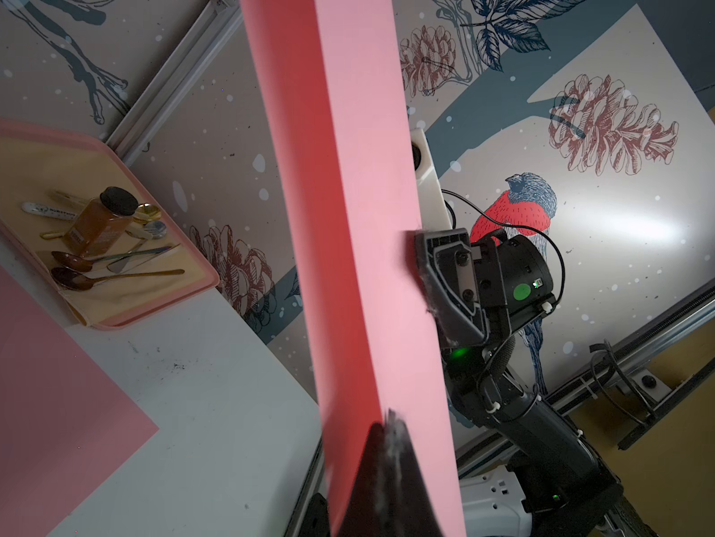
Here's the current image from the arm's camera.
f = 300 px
In the real world, how long is the jar at (98, 226)? Tell me briefly. -> 11.5 centimeters or so.
